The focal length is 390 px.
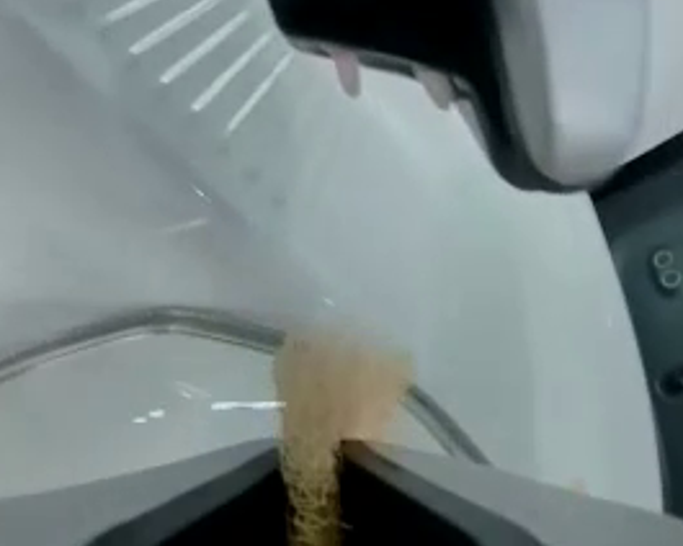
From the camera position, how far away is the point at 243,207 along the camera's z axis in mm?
173

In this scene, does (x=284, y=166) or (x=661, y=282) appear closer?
(x=284, y=166)

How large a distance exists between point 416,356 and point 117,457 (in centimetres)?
16.9

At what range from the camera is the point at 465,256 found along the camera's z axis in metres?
0.281

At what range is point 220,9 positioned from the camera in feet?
0.657

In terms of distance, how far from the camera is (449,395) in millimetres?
224

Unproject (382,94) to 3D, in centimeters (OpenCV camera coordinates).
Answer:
(3.2, -13.4, 27.3)

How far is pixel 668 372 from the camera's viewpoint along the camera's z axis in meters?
0.315

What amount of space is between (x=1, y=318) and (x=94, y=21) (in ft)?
0.558

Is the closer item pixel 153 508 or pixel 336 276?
pixel 153 508

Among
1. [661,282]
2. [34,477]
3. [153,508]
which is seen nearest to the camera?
[153,508]

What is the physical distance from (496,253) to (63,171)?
27.0 cm

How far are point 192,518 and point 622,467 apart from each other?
23.9 cm

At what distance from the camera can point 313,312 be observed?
185 millimetres

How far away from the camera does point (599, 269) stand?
0.275 metres

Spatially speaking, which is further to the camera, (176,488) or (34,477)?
(34,477)

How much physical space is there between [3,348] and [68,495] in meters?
0.139

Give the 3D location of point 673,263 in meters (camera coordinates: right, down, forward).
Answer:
(0.355, -0.005, 0.345)

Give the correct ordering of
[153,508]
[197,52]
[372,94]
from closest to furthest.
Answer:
[153,508]
[197,52]
[372,94]

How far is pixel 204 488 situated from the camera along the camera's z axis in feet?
0.250

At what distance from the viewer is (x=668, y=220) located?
1.198 ft

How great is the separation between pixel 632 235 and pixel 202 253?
18.36 inches

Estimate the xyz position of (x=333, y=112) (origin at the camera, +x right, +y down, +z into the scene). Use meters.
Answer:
(-0.005, -0.102, 0.233)
